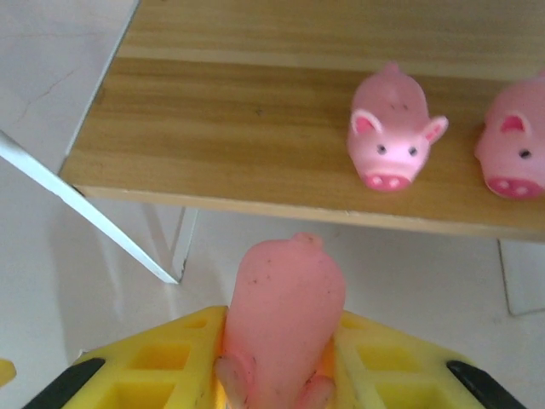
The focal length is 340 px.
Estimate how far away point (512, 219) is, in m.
0.13
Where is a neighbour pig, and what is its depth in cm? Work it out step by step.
Location: (286, 307)
Endpoints: (227, 316), (336, 328)
Apparent size = √((336 − 227)² + (328 − 316)²) = 110 px
Real size ≈ 2.5 cm
Depth = focal length × real size ÷ apparent size = 340 × 2.5 ÷ 110 = 7.7 cm
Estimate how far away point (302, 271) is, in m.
0.08
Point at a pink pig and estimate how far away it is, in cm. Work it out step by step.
Location: (392, 135)
Endpoints: (354, 165), (424, 95)
Apparent size = √((424 − 354)² + (165 − 95)²) = 99 px
Real size ≈ 3.7 cm
Depth = focal length × real size ÷ apparent size = 340 × 3.7 ÷ 99 = 12.7 cm
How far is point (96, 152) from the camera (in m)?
0.15
